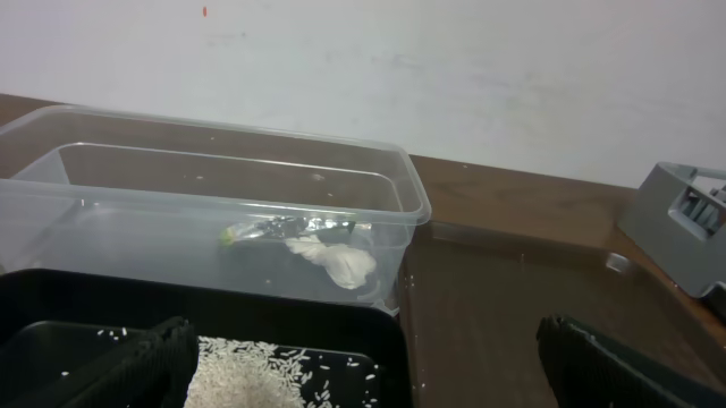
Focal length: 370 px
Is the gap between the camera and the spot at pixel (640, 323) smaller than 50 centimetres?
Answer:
Yes
